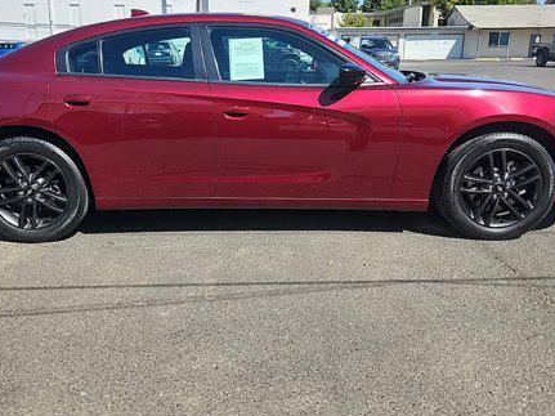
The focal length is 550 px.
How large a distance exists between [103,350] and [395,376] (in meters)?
1.36

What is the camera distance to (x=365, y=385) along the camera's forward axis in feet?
8.04

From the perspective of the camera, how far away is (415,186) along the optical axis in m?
3.92

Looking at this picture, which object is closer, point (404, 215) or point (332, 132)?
point (332, 132)

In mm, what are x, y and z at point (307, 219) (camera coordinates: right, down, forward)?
(235, 90, 4468)

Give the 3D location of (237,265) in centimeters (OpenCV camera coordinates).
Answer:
(-26, 38, 359)

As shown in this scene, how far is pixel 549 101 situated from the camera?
3943 millimetres

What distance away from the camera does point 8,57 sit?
3803mm

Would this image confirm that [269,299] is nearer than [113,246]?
Yes

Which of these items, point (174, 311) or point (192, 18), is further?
point (192, 18)

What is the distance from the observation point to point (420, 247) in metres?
3.95

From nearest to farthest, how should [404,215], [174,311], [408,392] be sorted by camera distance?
[408,392] < [174,311] < [404,215]

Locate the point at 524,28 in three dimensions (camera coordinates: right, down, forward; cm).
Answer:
(2168, -1579, 4893)

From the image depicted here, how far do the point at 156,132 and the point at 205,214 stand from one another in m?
1.11

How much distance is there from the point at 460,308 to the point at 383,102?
4.69ft

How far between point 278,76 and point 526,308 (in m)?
2.08

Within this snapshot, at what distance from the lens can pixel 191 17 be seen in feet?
12.6

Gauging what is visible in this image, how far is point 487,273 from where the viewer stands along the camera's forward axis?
11.7ft

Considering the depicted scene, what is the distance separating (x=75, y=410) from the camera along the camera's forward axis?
7.30 ft

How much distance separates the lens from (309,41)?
379cm

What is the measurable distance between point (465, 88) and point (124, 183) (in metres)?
2.49

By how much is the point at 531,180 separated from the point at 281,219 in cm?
184

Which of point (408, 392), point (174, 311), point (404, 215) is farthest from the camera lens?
point (404, 215)
